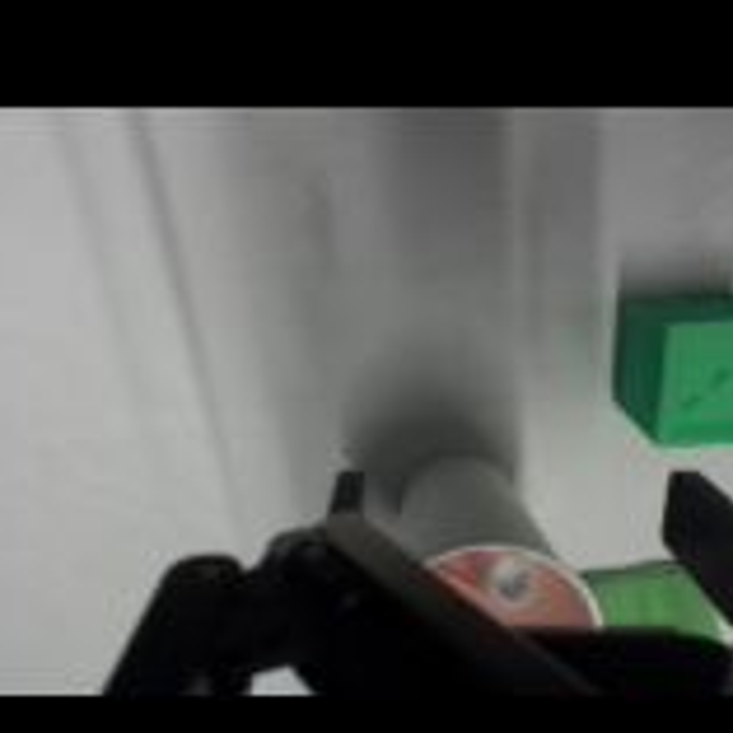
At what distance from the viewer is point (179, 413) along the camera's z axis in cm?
30.0

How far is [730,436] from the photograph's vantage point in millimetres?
230

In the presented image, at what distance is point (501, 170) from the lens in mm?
259

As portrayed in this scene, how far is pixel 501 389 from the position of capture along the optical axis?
284 millimetres

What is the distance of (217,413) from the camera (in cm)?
29.9

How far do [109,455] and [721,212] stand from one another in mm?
327

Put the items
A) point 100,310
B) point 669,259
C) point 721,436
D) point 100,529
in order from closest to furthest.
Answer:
1. point 721,436
2. point 669,259
3. point 100,310
4. point 100,529

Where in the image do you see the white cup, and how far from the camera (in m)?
(478,539), 0.198 m

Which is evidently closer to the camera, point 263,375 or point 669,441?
point 669,441

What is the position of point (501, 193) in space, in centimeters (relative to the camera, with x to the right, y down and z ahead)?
(6.2, -7.9, 26.1)

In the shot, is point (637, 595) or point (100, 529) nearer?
point (637, 595)

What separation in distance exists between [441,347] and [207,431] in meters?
0.130

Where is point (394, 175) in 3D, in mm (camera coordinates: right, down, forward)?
(13, -87, 263)

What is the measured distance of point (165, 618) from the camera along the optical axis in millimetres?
88

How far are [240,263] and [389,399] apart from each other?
0.098m

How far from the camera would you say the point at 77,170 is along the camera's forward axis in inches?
10.76

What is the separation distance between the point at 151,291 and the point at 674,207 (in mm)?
250

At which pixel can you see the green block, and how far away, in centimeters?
(707,366), 22.5 centimeters

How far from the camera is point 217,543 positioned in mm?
319
